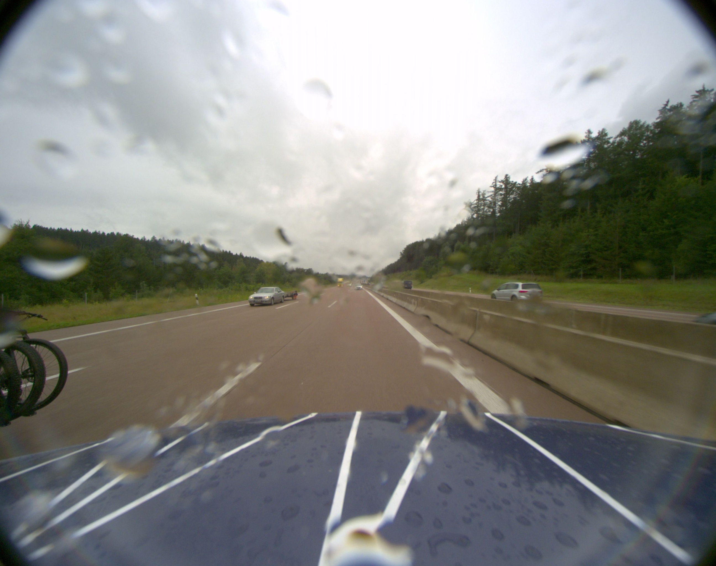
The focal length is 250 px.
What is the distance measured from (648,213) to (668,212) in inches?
159

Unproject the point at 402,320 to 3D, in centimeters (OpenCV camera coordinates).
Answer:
(185, 148, 1089)

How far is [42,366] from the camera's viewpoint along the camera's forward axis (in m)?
2.45

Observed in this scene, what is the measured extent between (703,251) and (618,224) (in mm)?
10982

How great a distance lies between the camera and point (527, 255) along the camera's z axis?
5148cm

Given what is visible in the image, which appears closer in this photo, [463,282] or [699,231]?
[699,231]

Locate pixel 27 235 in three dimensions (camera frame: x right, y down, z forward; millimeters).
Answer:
(-39594, -5967, 29985)

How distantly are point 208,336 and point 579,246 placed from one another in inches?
2007

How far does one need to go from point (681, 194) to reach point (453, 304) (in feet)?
123

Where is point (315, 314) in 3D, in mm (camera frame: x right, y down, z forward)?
(-2354, 1561, 13560)

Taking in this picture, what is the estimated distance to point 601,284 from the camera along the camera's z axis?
31441mm

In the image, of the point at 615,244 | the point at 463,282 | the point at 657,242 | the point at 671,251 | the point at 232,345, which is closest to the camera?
the point at 232,345

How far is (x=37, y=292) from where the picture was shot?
2998cm

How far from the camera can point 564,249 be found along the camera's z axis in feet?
145

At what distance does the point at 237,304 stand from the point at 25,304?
1042 inches

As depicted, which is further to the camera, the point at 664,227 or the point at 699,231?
the point at 664,227

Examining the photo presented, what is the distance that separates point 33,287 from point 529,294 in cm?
5246

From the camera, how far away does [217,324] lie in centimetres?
1128

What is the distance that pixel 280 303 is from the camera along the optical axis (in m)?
21.9

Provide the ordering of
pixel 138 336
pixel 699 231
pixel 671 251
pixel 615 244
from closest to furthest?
pixel 138 336, pixel 699 231, pixel 671 251, pixel 615 244

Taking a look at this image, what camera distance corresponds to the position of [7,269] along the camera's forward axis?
2836 centimetres

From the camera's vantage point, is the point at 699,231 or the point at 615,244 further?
the point at 615,244

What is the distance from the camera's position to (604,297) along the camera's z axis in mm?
25935
